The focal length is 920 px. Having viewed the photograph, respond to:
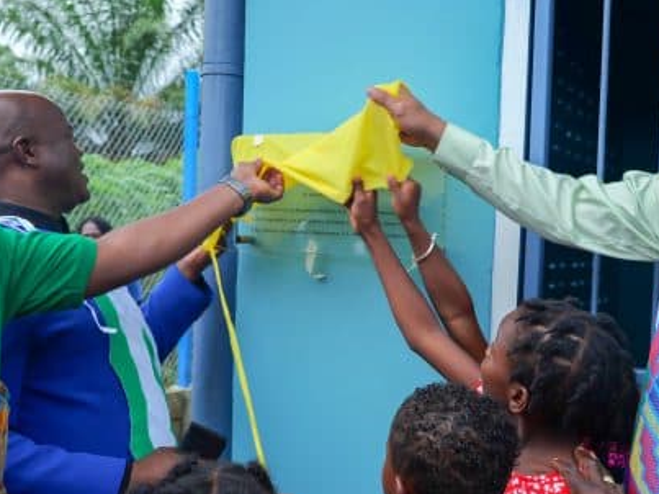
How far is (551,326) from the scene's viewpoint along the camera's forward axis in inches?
73.1

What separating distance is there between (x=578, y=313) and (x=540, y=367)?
16 cm

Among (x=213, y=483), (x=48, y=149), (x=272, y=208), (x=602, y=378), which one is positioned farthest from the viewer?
(x=272, y=208)

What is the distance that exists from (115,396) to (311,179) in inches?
27.4

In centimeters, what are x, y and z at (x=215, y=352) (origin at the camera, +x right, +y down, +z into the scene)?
(-35, 32, 280)

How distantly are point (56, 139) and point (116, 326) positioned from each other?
462 millimetres

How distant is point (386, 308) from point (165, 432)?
0.69 meters

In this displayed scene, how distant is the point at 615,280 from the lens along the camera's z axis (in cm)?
326

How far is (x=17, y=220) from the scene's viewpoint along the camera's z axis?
2045 millimetres

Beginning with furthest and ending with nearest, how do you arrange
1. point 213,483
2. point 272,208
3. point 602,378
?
point 272,208, point 602,378, point 213,483

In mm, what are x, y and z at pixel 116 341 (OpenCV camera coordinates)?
(-487, 216, 2128)

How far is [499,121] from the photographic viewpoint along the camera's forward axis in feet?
7.83

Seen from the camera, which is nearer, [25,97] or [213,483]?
[213,483]

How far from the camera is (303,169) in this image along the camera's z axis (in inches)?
90.2

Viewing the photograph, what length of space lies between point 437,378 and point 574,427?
2.31 feet

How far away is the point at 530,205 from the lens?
2066 mm

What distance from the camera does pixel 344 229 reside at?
99.2 inches

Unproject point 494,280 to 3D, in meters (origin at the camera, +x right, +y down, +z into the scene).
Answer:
(0.44, 0.09, 2.40)

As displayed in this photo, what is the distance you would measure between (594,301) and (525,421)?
1.81 ft

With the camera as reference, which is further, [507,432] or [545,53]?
[545,53]

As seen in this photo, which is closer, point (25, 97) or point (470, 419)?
point (470, 419)

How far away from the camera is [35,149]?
2.16 metres

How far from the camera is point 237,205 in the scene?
2164 mm
